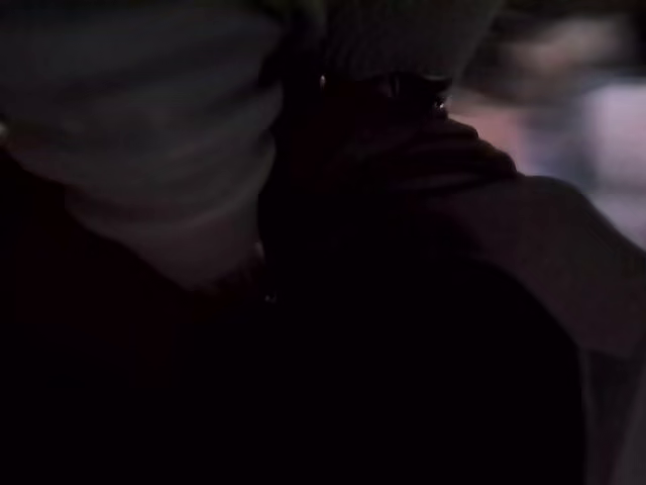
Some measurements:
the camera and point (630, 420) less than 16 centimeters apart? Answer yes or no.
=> Yes.
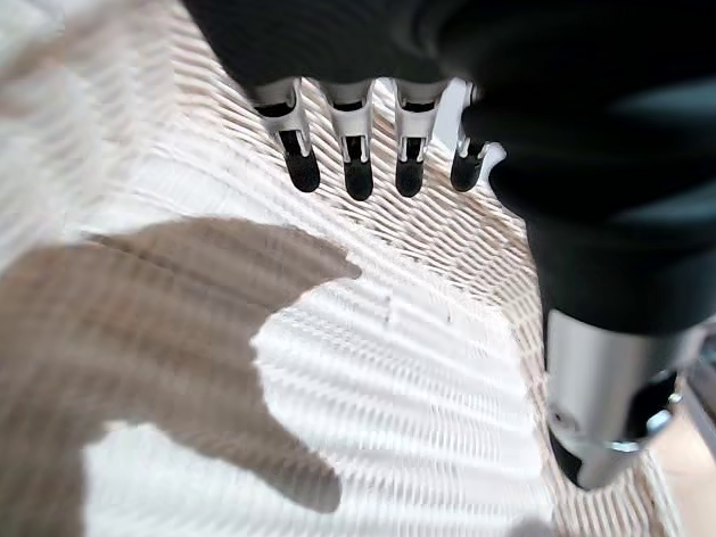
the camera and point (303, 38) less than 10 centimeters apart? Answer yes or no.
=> Yes.
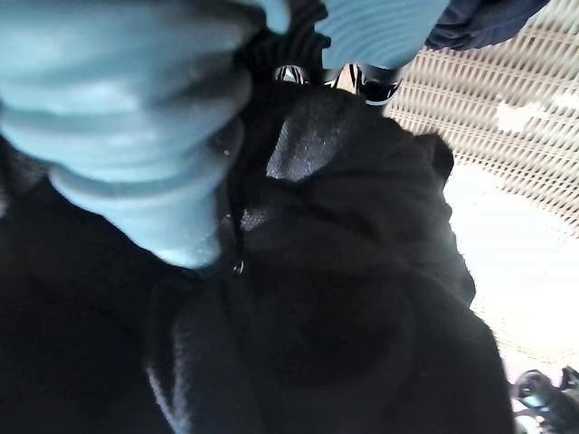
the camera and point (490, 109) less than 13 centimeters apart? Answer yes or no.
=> No.
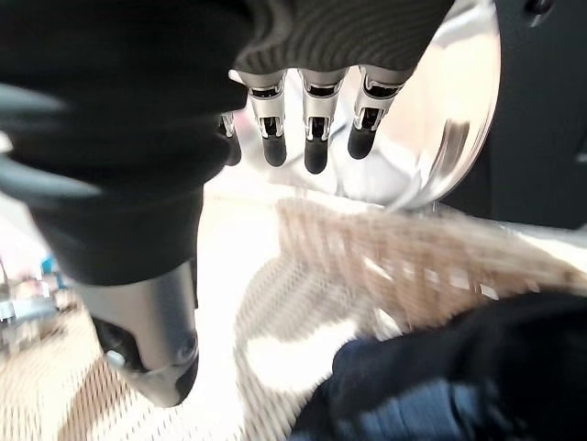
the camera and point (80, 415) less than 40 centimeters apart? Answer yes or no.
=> Yes.
